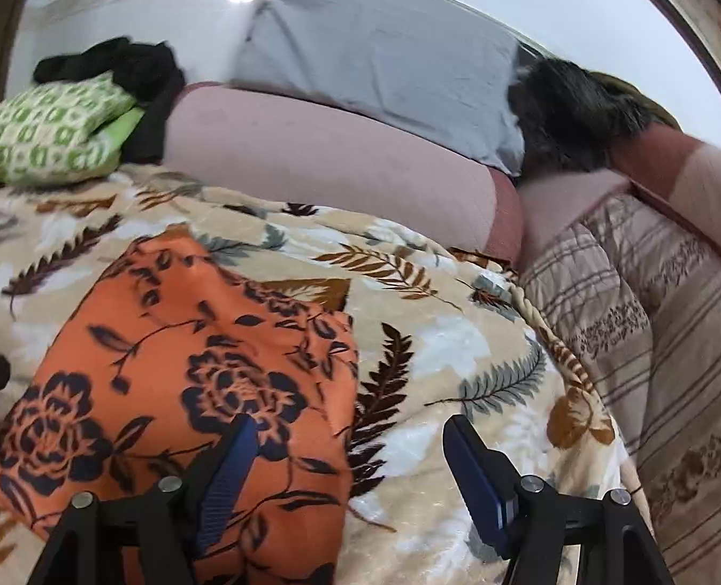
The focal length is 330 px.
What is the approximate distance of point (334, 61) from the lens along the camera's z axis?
0.544 m

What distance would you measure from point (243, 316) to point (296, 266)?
0.162 meters

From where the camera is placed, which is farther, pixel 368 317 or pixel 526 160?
pixel 526 160

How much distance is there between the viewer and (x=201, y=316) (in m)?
0.223

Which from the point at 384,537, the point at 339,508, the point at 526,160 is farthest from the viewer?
the point at 526,160

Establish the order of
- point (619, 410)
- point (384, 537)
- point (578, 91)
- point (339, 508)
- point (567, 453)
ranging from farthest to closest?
point (578, 91) → point (619, 410) → point (567, 453) → point (384, 537) → point (339, 508)

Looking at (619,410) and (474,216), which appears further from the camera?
(474,216)

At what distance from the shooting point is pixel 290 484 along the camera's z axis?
149 millimetres

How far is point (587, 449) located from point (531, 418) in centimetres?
8.1

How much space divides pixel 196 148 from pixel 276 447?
525mm

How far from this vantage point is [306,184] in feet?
1.729

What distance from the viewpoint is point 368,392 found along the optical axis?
280 mm

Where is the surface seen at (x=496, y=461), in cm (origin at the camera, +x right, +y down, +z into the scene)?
(4.1, 4.8, 8.1)

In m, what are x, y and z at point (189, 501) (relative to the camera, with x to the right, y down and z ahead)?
(-0.043, 0.051, 0.061)

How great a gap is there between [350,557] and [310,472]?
6.9 cm

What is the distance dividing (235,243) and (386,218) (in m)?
0.269

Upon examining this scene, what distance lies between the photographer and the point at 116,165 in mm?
450

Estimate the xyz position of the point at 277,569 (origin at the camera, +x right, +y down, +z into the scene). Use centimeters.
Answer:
(-3.5, 11.8, 10.1)

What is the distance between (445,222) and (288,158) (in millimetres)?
291

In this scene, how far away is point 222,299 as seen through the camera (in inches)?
10.10

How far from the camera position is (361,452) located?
0.228 meters

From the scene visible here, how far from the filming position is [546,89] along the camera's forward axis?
1.868ft
